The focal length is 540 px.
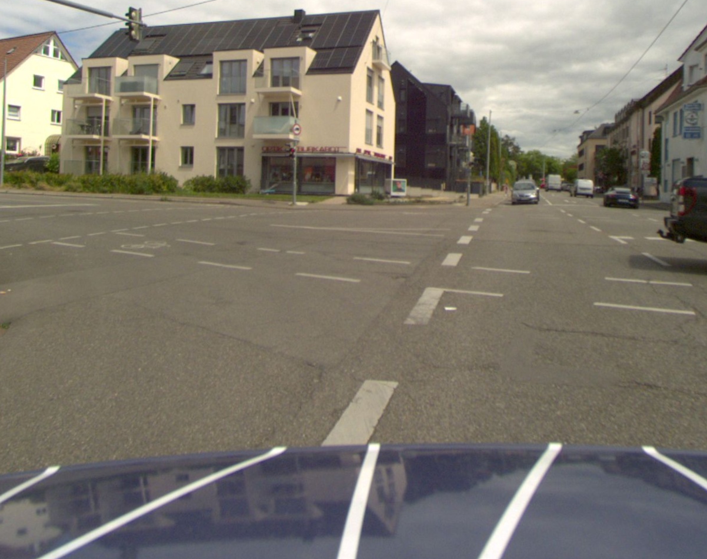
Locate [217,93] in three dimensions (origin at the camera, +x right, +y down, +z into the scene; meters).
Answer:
(-8.76, -11.87, 32.98)

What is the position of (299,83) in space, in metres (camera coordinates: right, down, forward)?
(-3.40, -11.88, 31.21)

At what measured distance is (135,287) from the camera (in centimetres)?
770

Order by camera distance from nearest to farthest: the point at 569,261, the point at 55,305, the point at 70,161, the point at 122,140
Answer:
the point at 55,305
the point at 569,261
the point at 122,140
the point at 70,161

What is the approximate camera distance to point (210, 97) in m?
33.2

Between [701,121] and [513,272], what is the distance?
30.5 meters

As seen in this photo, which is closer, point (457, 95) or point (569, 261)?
point (569, 261)

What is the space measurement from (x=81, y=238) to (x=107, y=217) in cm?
494

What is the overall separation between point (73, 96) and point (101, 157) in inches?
239

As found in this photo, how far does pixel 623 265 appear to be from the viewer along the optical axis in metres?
9.34

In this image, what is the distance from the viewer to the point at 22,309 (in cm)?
657

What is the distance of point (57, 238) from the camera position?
1200 cm

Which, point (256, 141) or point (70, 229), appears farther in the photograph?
point (256, 141)

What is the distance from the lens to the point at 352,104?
30361mm

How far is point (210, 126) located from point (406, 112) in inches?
787

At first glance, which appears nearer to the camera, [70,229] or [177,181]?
[70,229]

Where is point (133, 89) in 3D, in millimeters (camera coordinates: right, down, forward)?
(-14206, -12181, 33330)

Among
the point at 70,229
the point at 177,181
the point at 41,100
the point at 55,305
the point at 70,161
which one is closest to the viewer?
the point at 55,305

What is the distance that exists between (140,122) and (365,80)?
677 inches

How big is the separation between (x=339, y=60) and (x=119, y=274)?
2618 centimetres

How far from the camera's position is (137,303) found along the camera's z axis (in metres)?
6.93

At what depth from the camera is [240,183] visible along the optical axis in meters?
31.4

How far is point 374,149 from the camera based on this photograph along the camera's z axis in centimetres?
3543
